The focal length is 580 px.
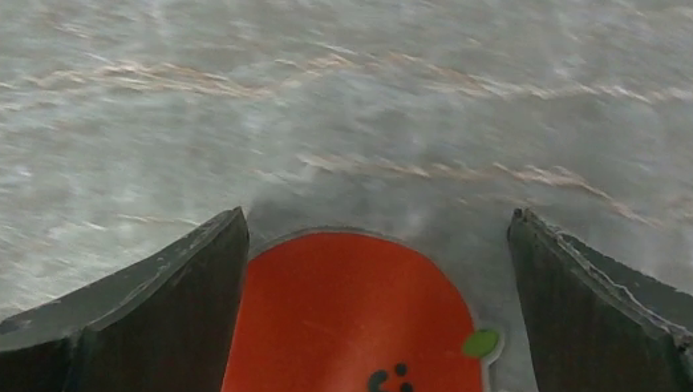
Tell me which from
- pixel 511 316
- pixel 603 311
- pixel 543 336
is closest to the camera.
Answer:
pixel 603 311

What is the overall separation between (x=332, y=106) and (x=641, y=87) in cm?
8.6

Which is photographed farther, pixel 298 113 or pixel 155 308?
pixel 298 113

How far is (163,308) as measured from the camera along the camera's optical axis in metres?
0.096

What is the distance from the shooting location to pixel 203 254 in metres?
0.115

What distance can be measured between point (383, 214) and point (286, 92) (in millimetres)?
44

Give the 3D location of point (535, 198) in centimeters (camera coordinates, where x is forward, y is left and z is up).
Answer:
(15.3, -5.1, -0.1)

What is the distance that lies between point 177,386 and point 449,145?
0.091 m

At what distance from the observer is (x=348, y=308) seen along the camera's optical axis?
0.505 feet

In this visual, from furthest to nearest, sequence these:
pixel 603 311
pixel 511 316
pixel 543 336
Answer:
pixel 511 316
pixel 543 336
pixel 603 311

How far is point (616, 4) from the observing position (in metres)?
0.153

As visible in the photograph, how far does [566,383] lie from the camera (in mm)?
106

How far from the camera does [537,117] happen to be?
154 mm

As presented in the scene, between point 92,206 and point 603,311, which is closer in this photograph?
point 603,311

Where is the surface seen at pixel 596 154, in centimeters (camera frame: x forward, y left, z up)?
(15.1, -6.8, 1.1)

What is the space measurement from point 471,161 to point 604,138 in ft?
0.121

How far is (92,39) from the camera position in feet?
0.556

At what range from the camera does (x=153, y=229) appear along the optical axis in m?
0.163

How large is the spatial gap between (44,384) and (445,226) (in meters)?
0.109

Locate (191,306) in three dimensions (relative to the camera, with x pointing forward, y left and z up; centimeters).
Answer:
(10.9, 2.8, -2.0)

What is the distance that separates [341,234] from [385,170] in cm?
2.1

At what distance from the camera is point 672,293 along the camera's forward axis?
0.089 metres

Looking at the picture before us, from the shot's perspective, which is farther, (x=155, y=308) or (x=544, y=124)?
(x=544, y=124)
